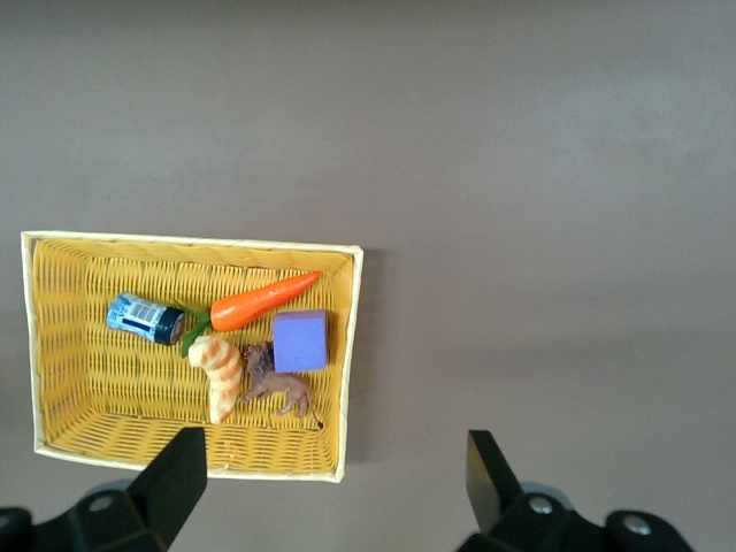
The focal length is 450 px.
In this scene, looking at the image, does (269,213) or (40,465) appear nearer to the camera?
(269,213)

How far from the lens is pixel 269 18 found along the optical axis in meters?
0.528

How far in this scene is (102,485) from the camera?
61.7 centimetres

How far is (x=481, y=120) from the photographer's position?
542 millimetres

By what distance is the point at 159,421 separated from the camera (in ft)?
1.964

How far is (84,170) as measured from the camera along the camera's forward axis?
0.557 m

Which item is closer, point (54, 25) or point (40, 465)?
point (54, 25)

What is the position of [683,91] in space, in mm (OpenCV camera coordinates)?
(379, -226, 534)

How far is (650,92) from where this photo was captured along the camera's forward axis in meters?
0.535

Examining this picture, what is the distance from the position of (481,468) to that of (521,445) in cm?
53.5

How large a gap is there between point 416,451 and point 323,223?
1.088 feet

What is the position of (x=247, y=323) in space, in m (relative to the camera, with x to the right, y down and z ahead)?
(-0.160, 0.060, 0.579)

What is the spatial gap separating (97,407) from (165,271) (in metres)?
0.216

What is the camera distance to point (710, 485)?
60.7 centimetres

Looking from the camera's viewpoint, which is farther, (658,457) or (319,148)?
(658,457)

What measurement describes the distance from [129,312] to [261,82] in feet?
1.053

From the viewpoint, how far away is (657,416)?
59.4cm

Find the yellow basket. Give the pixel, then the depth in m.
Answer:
[69,431], 0.572 m
